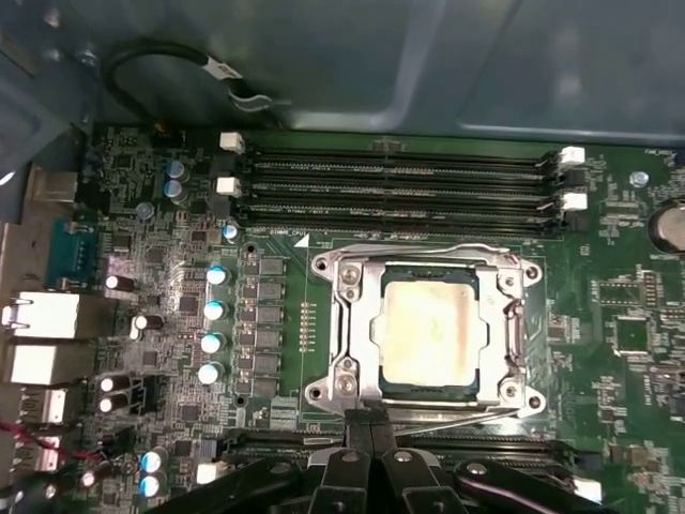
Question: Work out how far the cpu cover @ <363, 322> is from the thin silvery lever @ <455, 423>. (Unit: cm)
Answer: 5.7 centimeters

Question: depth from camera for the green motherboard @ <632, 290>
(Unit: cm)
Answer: 18.9 centimeters

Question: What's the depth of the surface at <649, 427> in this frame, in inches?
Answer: 7.1 inches

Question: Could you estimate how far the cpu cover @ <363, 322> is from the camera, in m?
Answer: 0.179 meters

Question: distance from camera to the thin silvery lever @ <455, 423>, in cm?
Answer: 17.8 centimeters

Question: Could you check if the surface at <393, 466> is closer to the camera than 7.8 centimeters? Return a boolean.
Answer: false

